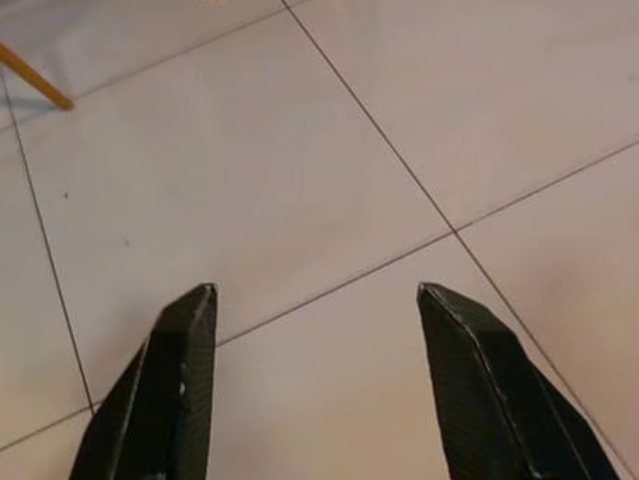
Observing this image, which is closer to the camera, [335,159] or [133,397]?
[133,397]

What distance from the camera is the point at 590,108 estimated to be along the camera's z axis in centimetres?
92.1

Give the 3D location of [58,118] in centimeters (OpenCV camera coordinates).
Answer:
(-46.1, -21.4, 96.4)

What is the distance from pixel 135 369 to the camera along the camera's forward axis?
8.1 cm

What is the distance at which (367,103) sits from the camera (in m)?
0.944

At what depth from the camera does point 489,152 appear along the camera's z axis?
89.6cm

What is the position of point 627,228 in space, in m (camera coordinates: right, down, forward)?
(0.429, -0.017, 0.840)

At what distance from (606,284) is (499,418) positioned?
0.817 m

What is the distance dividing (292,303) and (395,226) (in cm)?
19.0

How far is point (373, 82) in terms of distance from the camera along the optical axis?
3.166 feet

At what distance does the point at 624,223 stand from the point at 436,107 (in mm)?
320

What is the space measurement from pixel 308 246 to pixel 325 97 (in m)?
0.273

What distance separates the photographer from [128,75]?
1.001 m

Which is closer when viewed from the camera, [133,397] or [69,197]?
[133,397]

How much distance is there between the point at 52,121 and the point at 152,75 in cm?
19.3

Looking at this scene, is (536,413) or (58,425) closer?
(536,413)

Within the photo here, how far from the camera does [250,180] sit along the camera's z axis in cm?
88.9

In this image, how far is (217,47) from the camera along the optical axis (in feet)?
3.347

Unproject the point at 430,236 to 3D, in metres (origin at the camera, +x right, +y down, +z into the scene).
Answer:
(0.159, -0.005, 0.841)

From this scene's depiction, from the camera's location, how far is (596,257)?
0.824 m

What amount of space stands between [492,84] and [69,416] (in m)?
0.820
